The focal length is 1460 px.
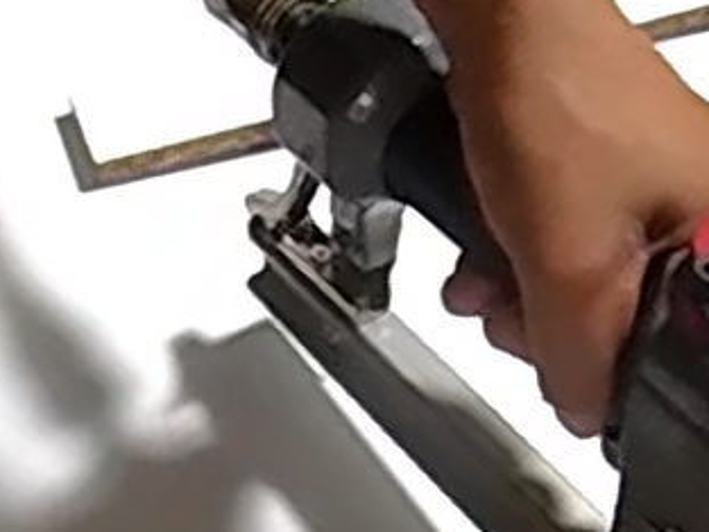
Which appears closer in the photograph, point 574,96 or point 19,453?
point 574,96

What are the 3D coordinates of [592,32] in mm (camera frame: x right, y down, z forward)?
(54, -53, 333)

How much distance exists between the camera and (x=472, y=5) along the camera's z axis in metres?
0.327

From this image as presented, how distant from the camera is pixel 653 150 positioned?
327 millimetres

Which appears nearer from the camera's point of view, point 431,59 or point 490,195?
point 490,195

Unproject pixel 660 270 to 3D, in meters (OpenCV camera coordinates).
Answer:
(0.068, 0.001, 0.325)

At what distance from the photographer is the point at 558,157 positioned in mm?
319

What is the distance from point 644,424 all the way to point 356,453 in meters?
0.189

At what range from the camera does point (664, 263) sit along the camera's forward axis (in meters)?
0.324

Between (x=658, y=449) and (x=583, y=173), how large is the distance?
6.2cm

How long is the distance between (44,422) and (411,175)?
0.580ft

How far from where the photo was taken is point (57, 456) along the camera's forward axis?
485mm

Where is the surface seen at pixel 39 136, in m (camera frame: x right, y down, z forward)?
(-0.184, -0.075, 0.863)

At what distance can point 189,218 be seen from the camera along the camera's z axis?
2.790ft

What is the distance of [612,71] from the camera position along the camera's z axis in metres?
0.334

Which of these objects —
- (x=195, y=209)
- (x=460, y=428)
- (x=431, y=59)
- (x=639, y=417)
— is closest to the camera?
(x=639, y=417)

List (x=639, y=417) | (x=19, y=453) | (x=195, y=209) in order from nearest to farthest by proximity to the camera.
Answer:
(x=639, y=417) < (x=19, y=453) < (x=195, y=209)

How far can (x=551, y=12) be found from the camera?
32.7 cm

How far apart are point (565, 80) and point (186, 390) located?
224mm

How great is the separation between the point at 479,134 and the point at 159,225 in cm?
54.0

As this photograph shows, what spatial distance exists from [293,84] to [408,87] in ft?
0.110

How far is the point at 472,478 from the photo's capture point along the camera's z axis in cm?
43.5
